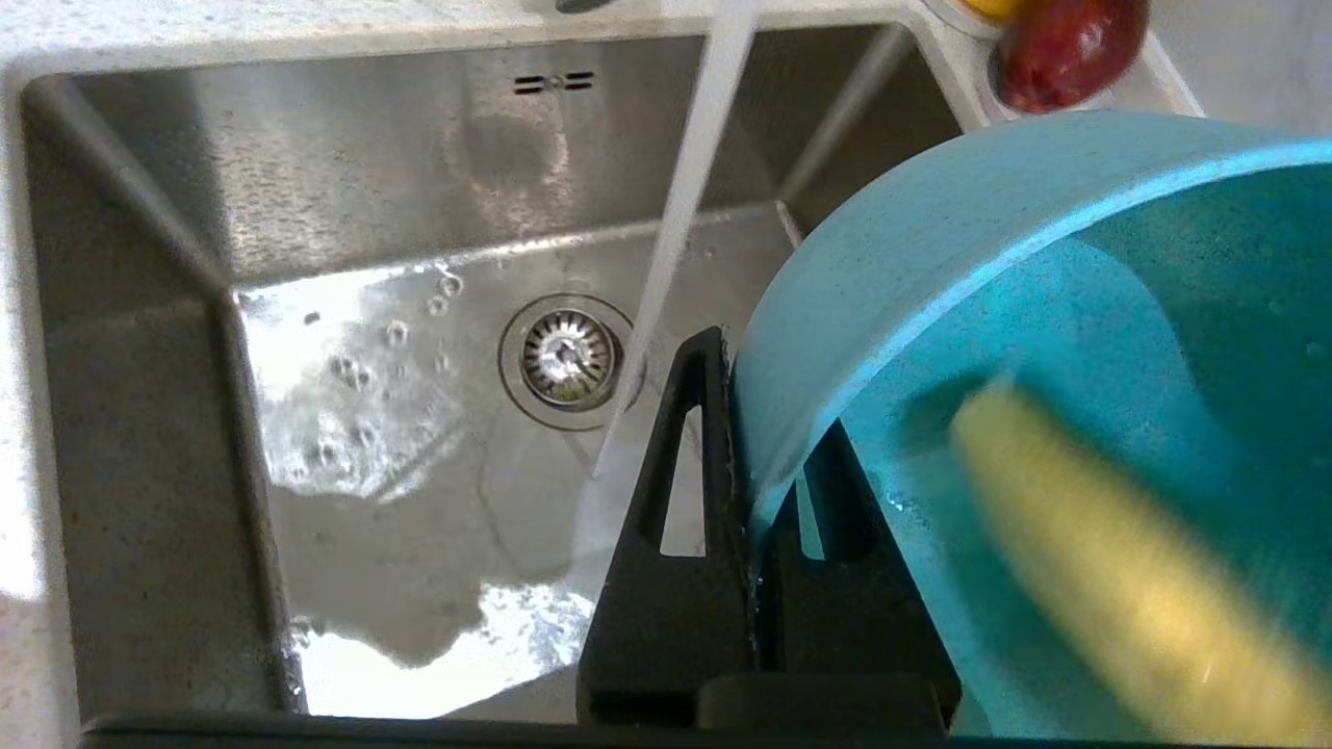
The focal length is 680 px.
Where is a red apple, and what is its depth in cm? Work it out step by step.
Location: (1073, 47)
Opposite edges: (995, 57), (1137, 57)
Span in pixels = 1137 − 995 = 142 px
Actual span ≈ 7.7 cm
Distance from the camera = focal length × actual span ÷ span in pixels = 680 × 7.7 ÷ 142 = 36.9 cm
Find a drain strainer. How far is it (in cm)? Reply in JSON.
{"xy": [568, 359], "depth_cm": 53.2}
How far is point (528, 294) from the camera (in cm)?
53.9
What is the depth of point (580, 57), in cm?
39.3
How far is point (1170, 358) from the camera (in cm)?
16.0
